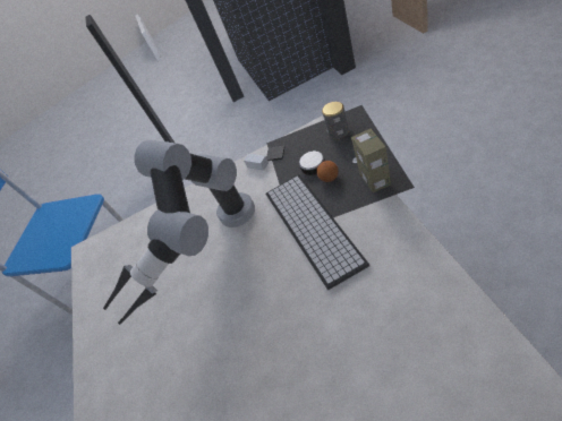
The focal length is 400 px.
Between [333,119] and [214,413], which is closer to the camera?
[214,413]

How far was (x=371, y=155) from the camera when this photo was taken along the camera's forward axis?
43.89 inches

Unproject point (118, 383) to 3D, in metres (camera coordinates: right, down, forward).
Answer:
(-0.445, 0.472, 1.067)

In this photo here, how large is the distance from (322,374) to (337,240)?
1.209ft

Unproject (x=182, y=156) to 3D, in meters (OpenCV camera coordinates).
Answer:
(-0.247, -0.135, 1.017)

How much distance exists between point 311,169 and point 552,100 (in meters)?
1.55

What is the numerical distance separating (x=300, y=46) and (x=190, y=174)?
76.23 inches

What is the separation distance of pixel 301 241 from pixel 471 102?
162.9cm

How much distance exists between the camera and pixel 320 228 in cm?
117.5

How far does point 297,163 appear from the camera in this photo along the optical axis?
140.8 centimetres

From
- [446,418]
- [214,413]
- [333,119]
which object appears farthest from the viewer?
[333,119]

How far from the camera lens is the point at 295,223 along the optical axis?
121.9 cm

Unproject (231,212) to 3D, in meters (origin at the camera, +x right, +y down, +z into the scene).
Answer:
(-0.158, 0.006, 1.284)

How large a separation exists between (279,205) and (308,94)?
67.07 inches

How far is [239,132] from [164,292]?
5.650ft

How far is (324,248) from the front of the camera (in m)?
1.12

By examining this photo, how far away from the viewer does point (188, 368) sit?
3.385 ft

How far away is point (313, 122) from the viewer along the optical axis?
59.99 inches

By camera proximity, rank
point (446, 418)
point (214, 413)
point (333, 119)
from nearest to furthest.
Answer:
point (446, 418) → point (214, 413) → point (333, 119)

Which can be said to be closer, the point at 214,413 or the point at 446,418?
the point at 446,418

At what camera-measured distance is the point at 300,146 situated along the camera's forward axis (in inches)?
57.45

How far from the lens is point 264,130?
2684 mm
